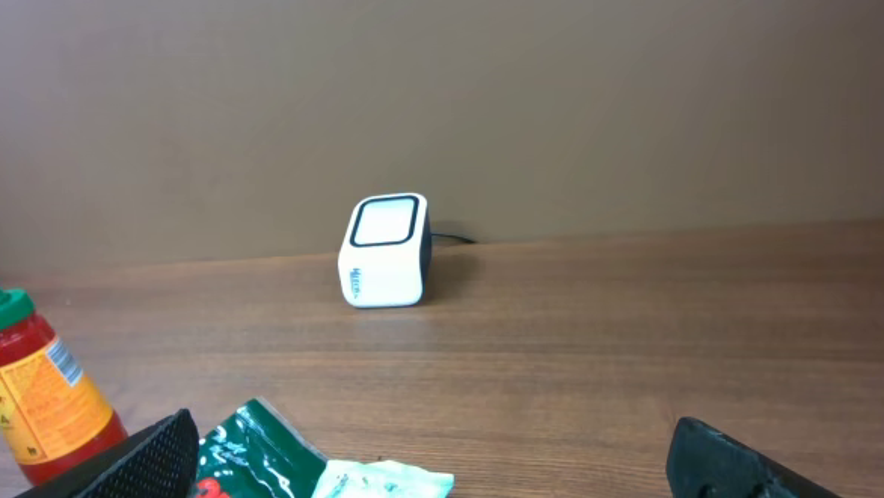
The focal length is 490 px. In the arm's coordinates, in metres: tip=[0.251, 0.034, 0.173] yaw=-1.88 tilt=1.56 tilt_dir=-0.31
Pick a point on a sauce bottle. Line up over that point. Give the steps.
Sauce bottle: pixel (53, 414)
Where the gripper would land: below the picture
Offset right in the picture ≈ -0.265 m
Offset up in the picture ≈ 0.168 m
Picture right, in the arm's axes = (cos(yaw), sin(yaw)) = (cos(-1.88), sin(-1.88)) = (-0.304, -0.953)
Picture up, in the arm's axes = (-sin(yaw), cos(yaw)) = (0.953, -0.304)
Move = offset right × picture right + offset up × picture up = -0.265 × (-0.304, -0.953) + 0.168 × (0.953, -0.304) = (0.241, 0.201) m
New position = tip + move = (0.251, 0.034) + (0.241, 0.201) = (0.492, 0.235) m
Distance to move = √(0.241² + 0.201²) = 0.314 m
Lined up before moving (within 0.02 m)? 0.314 ≥ 0.02, so no
